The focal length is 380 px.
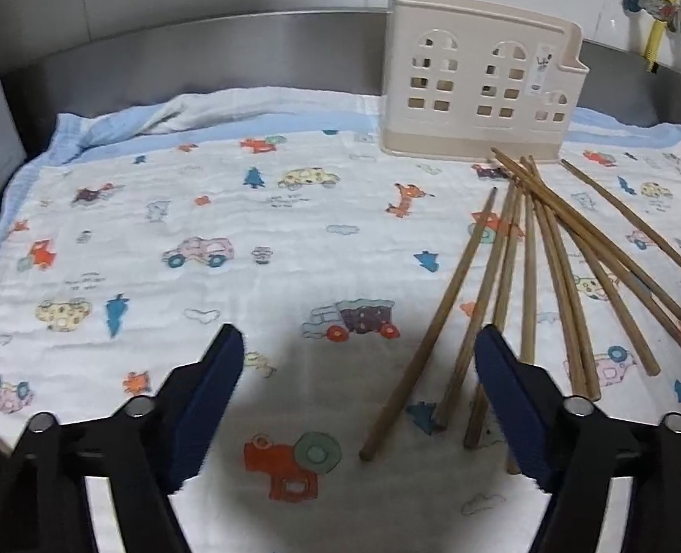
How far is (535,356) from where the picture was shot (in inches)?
7.76

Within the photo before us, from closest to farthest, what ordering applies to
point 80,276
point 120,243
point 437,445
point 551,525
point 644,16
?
point 551,525 < point 437,445 < point 80,276 < point 120,243 < point 644,16

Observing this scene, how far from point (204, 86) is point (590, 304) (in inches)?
16.55

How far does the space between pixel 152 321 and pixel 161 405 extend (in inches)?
6.04

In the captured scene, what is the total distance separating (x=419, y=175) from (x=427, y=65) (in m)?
0.095

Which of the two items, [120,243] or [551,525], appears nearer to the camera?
[551,525]

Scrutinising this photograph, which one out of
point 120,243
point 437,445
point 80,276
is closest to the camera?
point 437,445

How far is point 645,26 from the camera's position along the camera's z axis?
0.329m

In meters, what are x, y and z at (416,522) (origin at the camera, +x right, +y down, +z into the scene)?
(0.032, 0.113, 0.143)

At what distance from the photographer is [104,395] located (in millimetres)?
175

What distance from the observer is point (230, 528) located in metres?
0.138

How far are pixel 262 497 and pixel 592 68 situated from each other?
580mm

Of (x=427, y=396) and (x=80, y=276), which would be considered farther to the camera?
(x=80, y=276)

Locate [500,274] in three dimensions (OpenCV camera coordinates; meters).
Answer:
(0.107, 0.001, 0.239)

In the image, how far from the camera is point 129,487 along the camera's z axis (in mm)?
52

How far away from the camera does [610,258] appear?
9.27 inches

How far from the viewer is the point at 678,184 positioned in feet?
1.050

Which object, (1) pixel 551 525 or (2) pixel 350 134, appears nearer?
(1) pixel 551 525

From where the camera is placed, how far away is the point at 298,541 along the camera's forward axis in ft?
0.448

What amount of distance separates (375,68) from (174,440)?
0.402m

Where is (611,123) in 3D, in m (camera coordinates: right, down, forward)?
(0.401, -0.214, 0.416)

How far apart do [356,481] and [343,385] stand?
0.051m

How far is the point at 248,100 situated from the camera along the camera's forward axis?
354 mm
